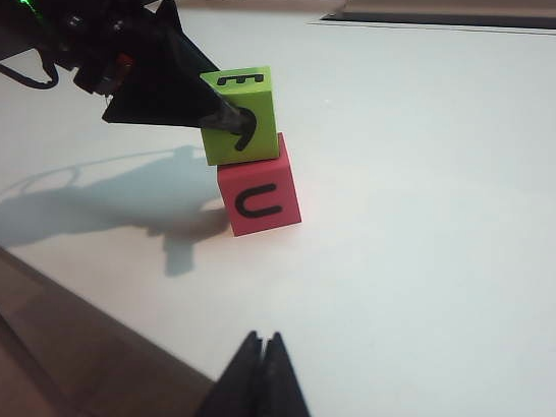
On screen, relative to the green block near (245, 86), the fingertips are lower.
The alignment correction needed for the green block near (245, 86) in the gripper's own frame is 3.6 centimetres left and 2.7 centimetres down.
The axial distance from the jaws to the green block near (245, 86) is 21.9 centimetres.
